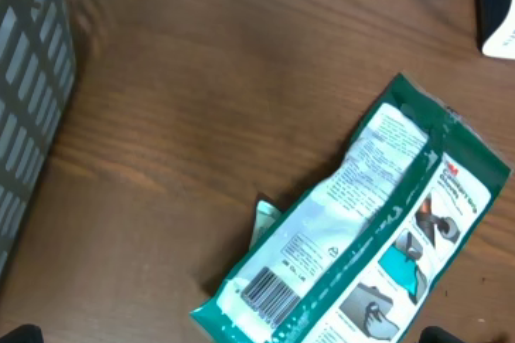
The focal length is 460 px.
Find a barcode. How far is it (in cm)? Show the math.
Pixel: (268, 294)
Endpoints: (251, 280), (287, 314)
Apparent span = sqrt((287 - 251)**2 + (314 - 280)**2) = 50 px
Real span ~ 3.6 cm
Distance = focal length * real span / apparent span = 460 * 3.6 / 50 = 33.1 cm
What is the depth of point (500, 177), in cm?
41.3
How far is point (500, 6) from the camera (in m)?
0.42
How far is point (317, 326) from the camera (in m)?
0.34
